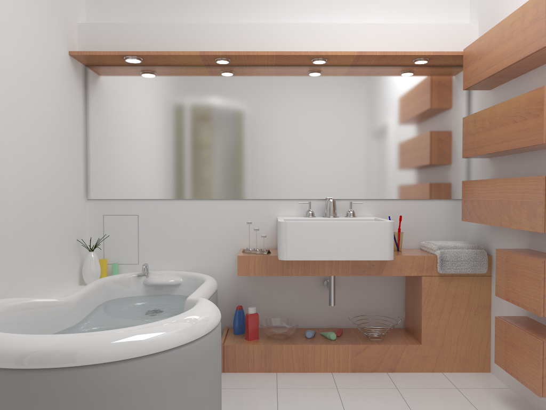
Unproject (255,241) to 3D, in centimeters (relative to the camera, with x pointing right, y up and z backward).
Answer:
(-12, -24, -319)

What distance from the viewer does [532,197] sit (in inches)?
82.7

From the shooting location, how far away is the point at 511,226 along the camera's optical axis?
2286mm

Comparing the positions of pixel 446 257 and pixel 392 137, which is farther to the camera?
pixel 392 137

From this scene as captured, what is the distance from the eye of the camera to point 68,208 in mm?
2885

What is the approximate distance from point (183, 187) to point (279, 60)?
1.04 meters

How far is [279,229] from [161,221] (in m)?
0.94

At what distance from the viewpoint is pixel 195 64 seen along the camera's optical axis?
10.2ft

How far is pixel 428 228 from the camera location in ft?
10.5

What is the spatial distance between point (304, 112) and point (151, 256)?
1.41 metres

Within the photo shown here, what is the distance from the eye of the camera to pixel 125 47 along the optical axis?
3.02 metres

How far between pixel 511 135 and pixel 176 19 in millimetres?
2188

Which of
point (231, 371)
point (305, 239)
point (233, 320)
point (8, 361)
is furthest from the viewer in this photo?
point (233, 320)

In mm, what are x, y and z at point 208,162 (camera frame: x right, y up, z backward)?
(-434, 288, -3168)

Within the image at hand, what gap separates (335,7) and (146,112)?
4.73 feet

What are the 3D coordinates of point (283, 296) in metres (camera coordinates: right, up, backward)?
(0.07, -0.62, -3.20)

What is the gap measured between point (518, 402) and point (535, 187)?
45.9 inches

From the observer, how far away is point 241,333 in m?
3.06

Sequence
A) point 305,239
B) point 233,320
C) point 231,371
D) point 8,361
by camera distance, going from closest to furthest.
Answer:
point 8,361, point 305,239, point 231,371, point 233,320

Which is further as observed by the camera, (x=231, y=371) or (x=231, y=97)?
(x=231, y=97)

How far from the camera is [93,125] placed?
10.4 feet

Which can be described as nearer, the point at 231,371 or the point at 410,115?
the point at 231,371

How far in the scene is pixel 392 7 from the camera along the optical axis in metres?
3.16
